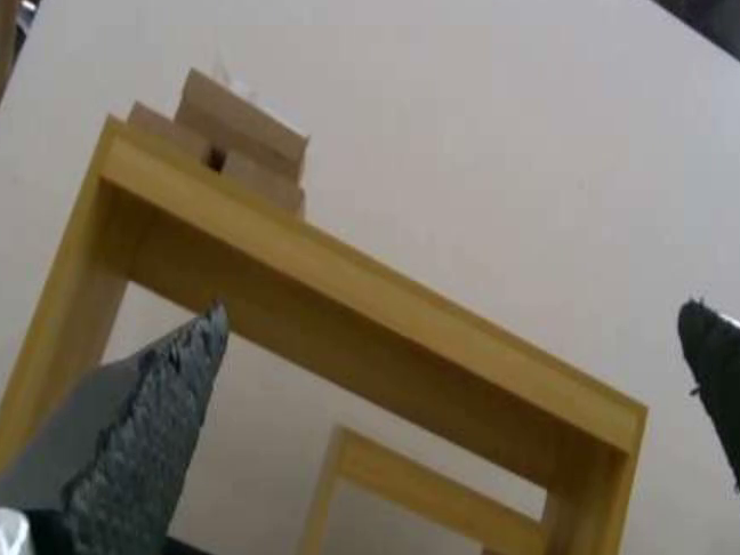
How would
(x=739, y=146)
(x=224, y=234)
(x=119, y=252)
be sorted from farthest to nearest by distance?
(x=739, y=146) → (x=119, y=252) → (x=224, y=234)

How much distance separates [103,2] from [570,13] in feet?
5.500

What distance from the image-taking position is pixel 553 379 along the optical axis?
132.8cm

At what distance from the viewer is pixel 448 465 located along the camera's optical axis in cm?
190.0

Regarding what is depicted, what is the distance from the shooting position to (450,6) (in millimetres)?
2083

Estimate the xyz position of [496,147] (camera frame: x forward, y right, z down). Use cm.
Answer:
(204.9, 47.5, -35.9)

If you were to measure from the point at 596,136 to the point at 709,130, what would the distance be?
0.521 metres

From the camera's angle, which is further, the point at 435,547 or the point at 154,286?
the point at 435,547

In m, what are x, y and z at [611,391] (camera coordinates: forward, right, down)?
(1.343, 0.614, 0.215)

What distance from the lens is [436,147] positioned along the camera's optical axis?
2018mm

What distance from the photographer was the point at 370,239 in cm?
194.7

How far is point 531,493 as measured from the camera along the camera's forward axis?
6.333 ft

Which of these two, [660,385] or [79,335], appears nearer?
[79,335]

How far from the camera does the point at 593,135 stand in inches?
83.12

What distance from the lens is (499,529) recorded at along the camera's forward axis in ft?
4.588

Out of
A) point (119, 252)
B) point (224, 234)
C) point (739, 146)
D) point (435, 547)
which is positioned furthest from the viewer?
point (739, 146)

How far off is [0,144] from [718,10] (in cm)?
504.2

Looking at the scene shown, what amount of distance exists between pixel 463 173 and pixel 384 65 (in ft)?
1.322

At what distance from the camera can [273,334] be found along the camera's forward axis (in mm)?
1578

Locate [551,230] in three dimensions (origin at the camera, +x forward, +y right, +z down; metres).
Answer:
(2.044, 0.685, -0.133)

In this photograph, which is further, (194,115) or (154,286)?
(154,286)

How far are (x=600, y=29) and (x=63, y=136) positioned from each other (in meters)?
1.955

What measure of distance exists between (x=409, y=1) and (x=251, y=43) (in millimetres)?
577
